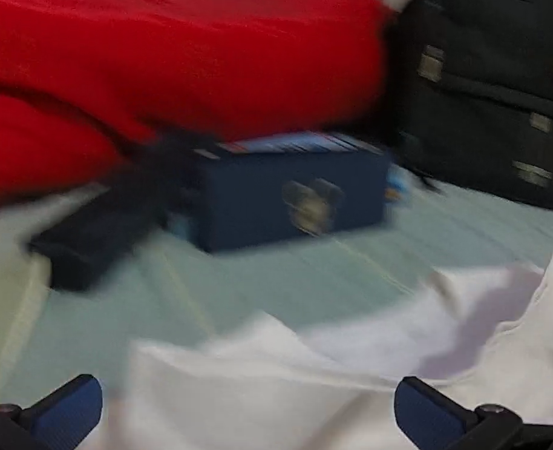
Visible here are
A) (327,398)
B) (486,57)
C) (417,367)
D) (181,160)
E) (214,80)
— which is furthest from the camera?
(486,57)

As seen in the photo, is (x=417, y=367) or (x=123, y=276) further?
(x=123, y=276)

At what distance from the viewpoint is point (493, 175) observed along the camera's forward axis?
0.562m

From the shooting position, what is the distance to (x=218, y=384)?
0.225 metres

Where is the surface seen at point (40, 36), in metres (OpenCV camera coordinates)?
(-0.228, -0.194, 0.376)

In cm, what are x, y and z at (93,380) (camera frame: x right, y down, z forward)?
(-5.6, 4.7, 12.5)

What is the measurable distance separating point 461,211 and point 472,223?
0.032 meters

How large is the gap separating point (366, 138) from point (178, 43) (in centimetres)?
34.6

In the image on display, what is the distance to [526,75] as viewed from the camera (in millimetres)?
521

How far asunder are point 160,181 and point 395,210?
0.820ft

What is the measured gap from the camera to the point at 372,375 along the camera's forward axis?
0.243 meters

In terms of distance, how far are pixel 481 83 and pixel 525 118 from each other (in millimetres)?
76

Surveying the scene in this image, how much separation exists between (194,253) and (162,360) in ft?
0.440

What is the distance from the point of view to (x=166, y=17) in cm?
46.4

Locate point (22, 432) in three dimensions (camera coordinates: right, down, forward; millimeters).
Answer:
(-52, 42, 75)

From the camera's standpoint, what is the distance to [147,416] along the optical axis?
7.94 inches

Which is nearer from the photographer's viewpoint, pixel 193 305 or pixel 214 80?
pixel 193 305

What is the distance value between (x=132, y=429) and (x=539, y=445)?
0.180 meters

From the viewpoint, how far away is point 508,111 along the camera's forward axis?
539mm

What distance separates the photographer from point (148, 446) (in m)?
0.185

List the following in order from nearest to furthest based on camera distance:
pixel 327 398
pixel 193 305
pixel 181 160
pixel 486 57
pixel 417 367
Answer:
pixel 327 398 → pixel 417 367 → pixel 193 305 → pixel 181 160 → pixel 486 57

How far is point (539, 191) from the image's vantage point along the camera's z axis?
0.550m
